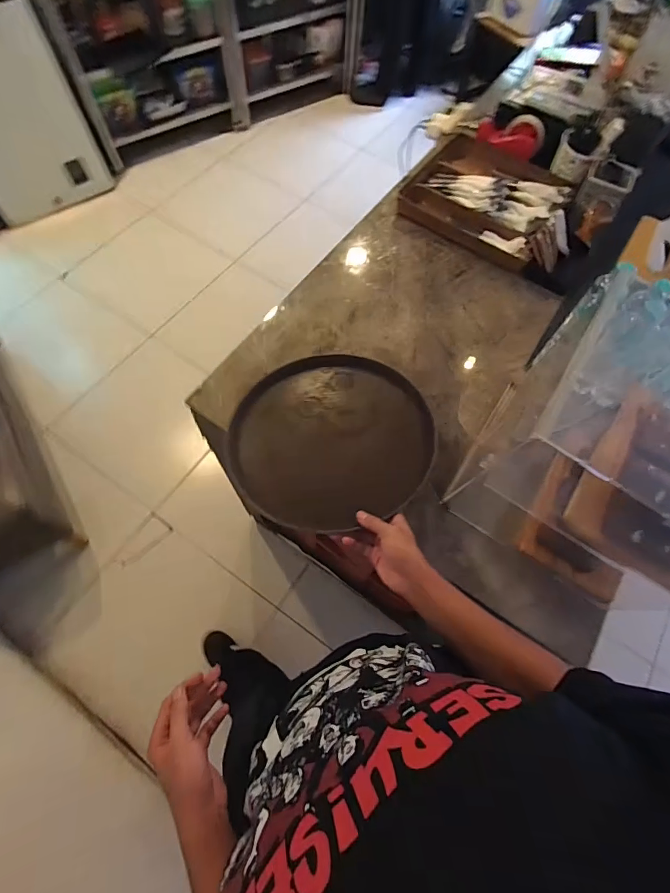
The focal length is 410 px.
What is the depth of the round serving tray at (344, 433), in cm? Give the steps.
Edges: (227, 446), (436, 446)
True span ≈ 36.6 cm
Span in the image = 436 - 227 = 209 px
Distance = focal length * true span / span in the image = 410 * 36.6 / 209 = 71.8 cm
